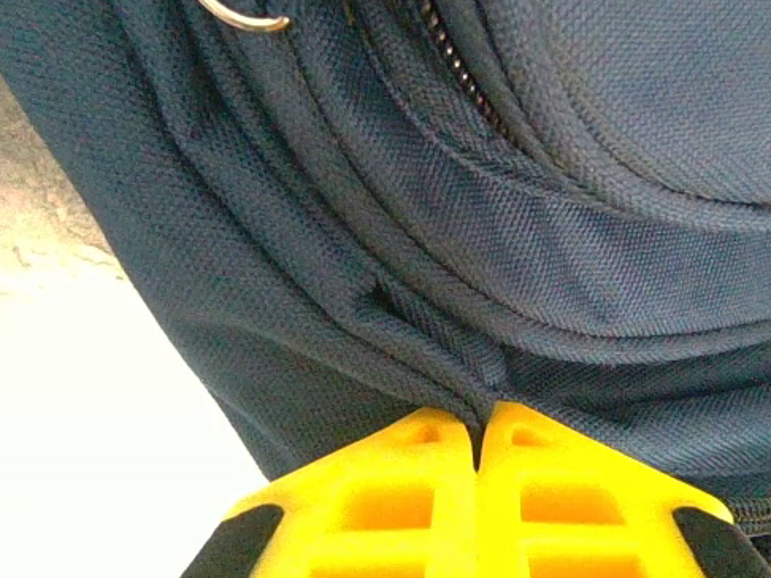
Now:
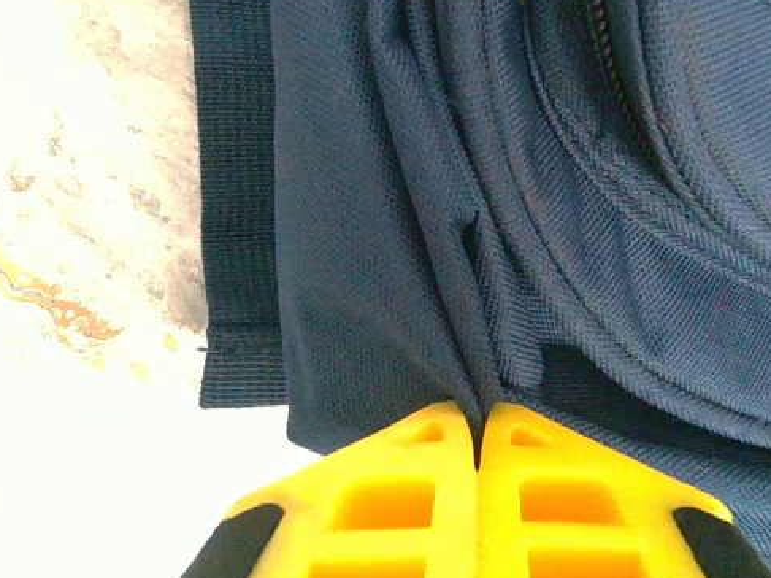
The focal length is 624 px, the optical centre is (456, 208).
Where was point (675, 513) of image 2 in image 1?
on the gripper
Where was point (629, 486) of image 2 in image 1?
on the gripper
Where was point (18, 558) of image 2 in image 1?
out of view
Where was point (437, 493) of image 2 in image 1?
on the gripper
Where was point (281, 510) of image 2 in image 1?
on the gripper
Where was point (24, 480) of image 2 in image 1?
out of view
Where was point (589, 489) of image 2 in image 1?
on the gripper
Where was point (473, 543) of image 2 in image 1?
on the gripper
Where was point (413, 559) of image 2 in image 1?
on the gripper
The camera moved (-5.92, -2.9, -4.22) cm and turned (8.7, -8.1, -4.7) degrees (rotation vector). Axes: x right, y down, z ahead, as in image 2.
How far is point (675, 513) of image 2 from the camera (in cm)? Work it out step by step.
Match in image 1: it moves with the camera, so can't triangulate
Depth ≈ 6.2 cm
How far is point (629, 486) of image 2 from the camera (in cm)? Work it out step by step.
Match in image 1: it moves with the camera, so can't triangulate
Depth ≈ 6.8 cm
